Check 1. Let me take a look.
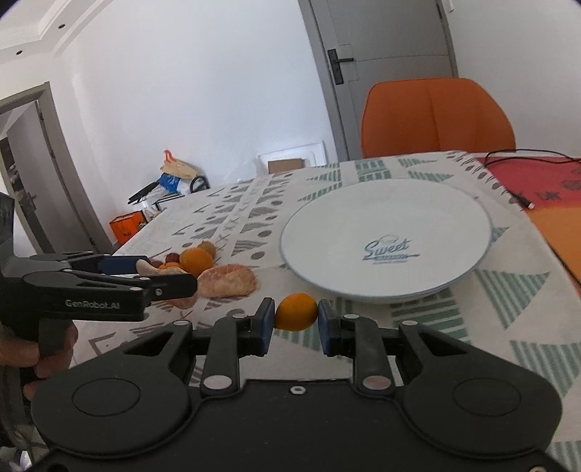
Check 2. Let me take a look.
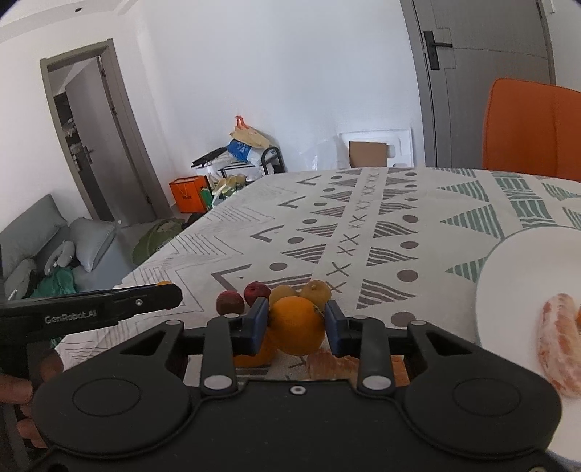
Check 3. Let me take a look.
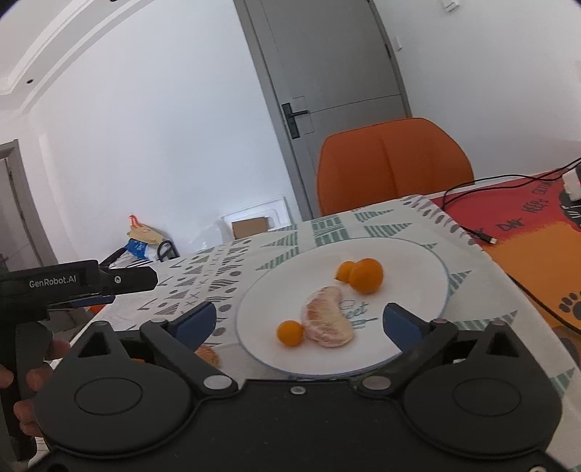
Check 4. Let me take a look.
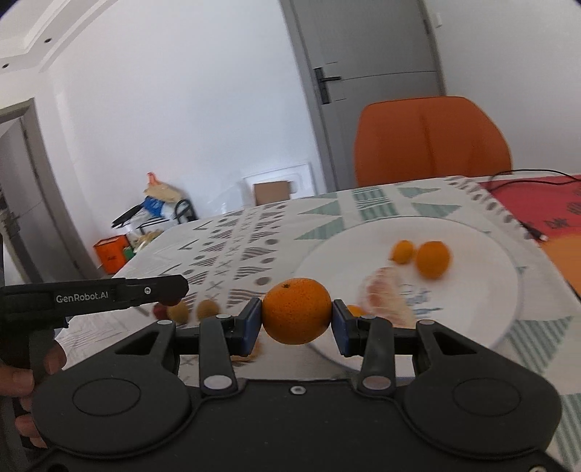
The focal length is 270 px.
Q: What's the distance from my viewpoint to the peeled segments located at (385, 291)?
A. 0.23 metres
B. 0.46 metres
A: A
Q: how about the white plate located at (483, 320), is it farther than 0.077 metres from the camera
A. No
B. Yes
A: B
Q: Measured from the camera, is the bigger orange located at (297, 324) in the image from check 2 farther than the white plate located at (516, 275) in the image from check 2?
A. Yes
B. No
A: B
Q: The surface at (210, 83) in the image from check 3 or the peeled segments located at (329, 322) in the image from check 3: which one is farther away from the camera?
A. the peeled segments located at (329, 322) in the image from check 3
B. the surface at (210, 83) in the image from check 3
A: B
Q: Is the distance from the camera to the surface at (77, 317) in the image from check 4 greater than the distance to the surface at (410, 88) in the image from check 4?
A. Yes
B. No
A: B
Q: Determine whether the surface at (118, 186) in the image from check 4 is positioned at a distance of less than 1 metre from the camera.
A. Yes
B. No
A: B
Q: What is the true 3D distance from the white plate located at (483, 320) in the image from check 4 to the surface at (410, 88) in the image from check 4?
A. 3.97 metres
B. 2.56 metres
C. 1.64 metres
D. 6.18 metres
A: C
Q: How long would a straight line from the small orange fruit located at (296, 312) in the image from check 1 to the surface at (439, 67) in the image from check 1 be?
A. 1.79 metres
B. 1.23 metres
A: A
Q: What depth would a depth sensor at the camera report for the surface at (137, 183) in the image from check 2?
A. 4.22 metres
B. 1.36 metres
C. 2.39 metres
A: C
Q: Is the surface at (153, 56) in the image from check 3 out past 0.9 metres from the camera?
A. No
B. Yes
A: B
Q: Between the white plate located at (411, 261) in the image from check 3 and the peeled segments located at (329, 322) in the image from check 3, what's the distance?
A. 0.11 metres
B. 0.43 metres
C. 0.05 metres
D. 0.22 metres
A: A
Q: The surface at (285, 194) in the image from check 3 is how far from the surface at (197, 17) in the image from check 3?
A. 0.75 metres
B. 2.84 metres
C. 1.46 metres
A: C
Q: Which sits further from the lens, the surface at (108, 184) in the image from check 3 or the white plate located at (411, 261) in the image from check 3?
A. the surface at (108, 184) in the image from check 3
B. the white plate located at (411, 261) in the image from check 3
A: A
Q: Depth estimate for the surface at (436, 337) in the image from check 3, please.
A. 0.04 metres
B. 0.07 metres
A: B
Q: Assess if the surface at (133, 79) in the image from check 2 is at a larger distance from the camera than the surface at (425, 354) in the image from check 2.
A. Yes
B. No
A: A
